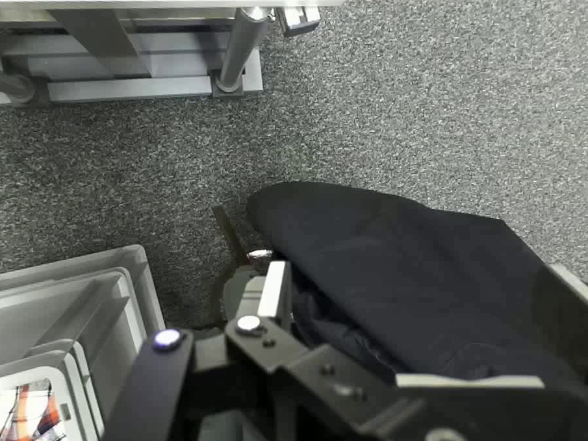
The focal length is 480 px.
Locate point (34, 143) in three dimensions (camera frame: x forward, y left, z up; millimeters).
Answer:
(1130, 587, 175)

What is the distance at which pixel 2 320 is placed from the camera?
0.80 meters

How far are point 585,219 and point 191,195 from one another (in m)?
1.24

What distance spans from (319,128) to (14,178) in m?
0.73

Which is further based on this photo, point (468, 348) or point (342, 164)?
point (342, 164)

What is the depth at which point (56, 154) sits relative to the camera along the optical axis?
114.3cm

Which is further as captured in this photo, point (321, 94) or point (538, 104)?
point (538, 104)

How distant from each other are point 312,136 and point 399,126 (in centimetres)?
25.3

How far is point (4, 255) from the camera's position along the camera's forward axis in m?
1.16

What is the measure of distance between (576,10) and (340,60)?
0.76 metres

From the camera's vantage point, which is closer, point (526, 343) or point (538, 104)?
point (526, 343)

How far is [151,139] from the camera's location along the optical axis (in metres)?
1.18

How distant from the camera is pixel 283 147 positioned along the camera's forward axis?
1250 millimetres

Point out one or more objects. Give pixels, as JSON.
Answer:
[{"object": "navy coat", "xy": [394, 263]}]

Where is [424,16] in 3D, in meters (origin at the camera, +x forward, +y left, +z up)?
(1.270, -0.356, 0.555)

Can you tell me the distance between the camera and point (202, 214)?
4.048 ft

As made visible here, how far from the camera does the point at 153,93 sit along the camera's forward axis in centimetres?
109.5

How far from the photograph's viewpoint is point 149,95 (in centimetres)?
109.4
